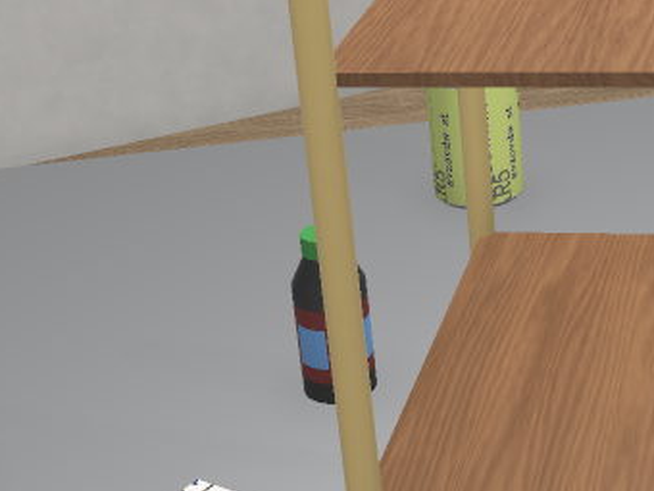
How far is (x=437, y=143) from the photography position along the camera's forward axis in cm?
141.4

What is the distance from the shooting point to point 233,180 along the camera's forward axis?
153.5 centimetres

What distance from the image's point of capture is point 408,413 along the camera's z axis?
77.0cm

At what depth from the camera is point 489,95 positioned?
4.528 ft

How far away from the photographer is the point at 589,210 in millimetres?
1397

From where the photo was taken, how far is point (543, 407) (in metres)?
0.761
